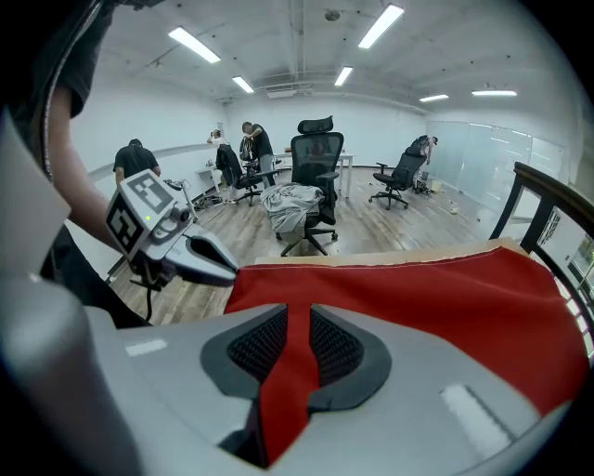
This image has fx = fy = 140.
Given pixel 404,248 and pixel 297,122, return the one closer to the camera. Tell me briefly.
Pixel 404,248.
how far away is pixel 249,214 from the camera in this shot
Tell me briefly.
Around 7.4 feet.
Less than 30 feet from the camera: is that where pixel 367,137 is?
yes
